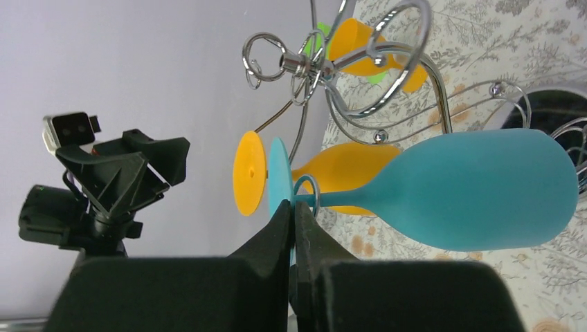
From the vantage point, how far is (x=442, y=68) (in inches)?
20.08

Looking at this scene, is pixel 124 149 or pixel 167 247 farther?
pixel 167 247

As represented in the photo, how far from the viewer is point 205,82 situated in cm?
74.9

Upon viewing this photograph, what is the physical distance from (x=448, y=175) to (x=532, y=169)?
1.84 inches

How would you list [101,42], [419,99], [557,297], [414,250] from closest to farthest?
1. [557,297]
2. [414,250]
3. [419,99]
4. [101,42]

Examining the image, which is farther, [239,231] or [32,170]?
[239,231]

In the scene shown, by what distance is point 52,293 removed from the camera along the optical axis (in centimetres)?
71.6

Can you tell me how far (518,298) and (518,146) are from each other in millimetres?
295

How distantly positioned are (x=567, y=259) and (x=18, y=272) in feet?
3.317

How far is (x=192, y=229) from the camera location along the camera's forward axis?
0.813m

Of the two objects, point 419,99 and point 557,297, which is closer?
point 557,297

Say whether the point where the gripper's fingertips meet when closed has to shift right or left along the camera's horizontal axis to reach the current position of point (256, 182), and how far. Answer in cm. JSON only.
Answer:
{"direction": "left", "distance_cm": 3.3}

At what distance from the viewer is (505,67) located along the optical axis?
411 mm

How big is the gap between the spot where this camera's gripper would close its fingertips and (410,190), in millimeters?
61

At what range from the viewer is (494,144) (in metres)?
0.162

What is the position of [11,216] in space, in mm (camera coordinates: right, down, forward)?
(-632, 105, 657)

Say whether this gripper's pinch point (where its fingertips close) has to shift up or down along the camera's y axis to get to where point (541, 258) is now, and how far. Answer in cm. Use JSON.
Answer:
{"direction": "down", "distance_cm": 8.4}

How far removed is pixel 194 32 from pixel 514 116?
67.6 centimetres

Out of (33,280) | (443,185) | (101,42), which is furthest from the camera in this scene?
(33,280)

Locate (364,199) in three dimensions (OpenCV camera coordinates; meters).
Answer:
(0.039, 0.017, 0.170)

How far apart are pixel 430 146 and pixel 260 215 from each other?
75.2 cm

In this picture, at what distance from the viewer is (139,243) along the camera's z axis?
0.769 metres

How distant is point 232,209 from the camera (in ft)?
2.770

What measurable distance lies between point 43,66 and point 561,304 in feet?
3.104

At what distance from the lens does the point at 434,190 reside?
0.152m

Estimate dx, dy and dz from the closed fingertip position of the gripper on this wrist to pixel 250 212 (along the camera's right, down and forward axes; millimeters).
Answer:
(-39, 19, 106)

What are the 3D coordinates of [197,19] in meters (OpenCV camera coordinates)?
(-0.237, -0.359, 0.712)
